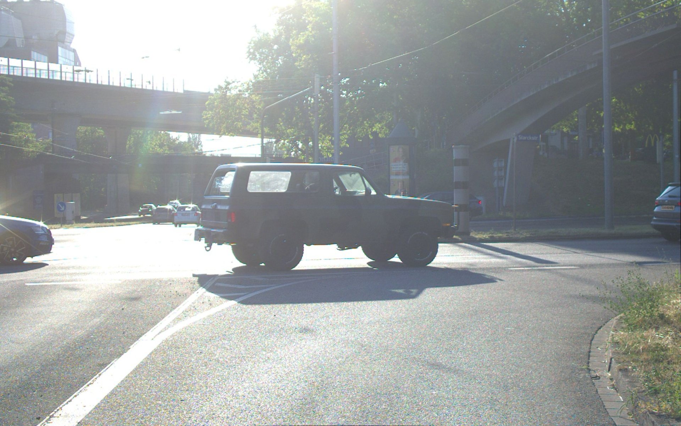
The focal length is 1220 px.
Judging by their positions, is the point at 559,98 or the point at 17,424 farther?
the point at 559,98

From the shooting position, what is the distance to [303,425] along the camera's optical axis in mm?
7877

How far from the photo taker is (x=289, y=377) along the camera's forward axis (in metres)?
9.96

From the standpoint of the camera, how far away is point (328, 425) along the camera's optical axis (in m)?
7.90

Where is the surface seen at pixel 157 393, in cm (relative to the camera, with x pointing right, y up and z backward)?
(-135, -137, -910)

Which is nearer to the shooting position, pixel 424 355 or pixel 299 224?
pixel 424 355

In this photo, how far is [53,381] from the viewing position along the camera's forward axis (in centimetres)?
957

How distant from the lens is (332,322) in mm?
13818

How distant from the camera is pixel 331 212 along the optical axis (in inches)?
871

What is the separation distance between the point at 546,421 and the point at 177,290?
1057cm

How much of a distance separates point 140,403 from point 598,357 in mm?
4598

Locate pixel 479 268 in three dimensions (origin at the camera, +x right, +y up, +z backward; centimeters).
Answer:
(264, -110, -2271)

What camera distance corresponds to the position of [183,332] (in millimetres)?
12801

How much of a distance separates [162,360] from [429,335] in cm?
321

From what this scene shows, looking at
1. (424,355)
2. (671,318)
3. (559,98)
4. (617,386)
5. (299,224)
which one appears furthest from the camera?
(559,98)

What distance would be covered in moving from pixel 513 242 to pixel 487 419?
23547 millimetres

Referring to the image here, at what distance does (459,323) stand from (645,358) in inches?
149

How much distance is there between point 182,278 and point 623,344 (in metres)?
10.3

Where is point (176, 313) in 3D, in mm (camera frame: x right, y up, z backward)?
(-1960, -1265, -14760)

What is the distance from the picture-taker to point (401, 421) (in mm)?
7993

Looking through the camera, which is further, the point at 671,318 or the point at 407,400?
the point at 671,318

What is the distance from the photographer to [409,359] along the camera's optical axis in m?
10.9

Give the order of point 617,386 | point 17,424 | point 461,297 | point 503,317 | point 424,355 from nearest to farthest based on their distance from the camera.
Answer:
point 17,424 → point 617,386 → point 424,355 → point 503,317 → point 461,297
